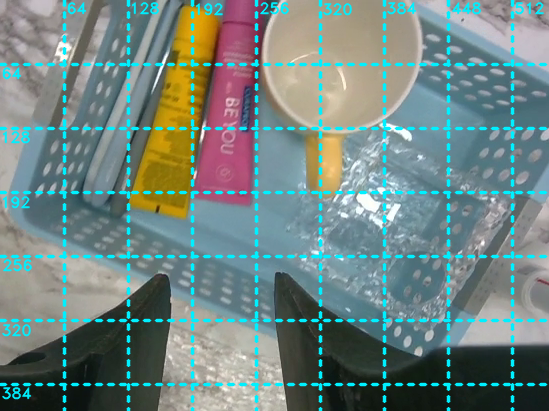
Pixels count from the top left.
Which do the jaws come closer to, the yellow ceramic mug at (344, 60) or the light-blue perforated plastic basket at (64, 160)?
The light-blue perforated plastic basket
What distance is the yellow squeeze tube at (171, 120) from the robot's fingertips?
~6.7 in
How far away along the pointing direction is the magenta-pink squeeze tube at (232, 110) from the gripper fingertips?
~6.5 in
